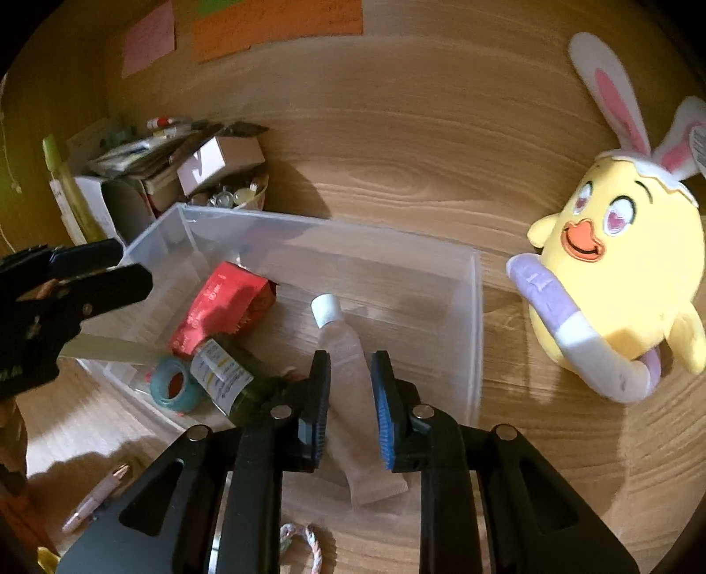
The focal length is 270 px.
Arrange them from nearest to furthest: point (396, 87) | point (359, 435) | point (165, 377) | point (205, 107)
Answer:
1. point (359, 435)
2. point (165, 377)
3. point (396, 87)
4. point (205, 107)

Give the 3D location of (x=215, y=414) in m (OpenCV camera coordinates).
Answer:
(-0.092, 0.084, 0.161)

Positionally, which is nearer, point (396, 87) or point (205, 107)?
point (396, 87)

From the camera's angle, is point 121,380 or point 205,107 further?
point 205,107

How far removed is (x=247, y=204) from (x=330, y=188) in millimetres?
93

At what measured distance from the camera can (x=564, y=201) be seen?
7.73 inches

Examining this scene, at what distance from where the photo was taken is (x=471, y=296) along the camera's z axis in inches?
5.43

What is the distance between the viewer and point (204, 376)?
5.30 inches

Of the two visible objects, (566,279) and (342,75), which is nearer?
(566,279)

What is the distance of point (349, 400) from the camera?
14.6 cm

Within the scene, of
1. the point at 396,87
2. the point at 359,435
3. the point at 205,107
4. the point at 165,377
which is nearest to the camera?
the point at 359,435

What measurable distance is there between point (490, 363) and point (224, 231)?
0.797 feet

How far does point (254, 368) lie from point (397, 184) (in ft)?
0.716

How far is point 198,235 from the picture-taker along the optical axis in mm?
230

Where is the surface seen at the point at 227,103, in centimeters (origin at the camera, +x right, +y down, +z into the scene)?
(-14.0, -22.1, 23.7)

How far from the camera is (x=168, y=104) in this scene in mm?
245

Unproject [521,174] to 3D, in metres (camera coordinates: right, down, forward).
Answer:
(0.164, -0.112, 0.201)

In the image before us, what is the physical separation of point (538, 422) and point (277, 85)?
14.91 inches

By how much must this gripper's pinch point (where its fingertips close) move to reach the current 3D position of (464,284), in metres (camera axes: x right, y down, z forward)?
(0.073, -0.042, 0.032)

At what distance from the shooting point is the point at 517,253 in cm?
26.0

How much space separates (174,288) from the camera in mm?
225

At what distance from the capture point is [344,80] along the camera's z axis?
0.641 feet

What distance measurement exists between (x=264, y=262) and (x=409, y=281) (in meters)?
0.122

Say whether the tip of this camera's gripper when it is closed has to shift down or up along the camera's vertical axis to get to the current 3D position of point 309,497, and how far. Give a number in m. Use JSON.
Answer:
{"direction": "down", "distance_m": 0.085}

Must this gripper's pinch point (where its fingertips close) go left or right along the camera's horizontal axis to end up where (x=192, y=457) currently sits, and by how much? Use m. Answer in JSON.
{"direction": "left", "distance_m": 0.043}

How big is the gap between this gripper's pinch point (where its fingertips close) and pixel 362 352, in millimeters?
42

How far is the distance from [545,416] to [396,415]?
0.162 m
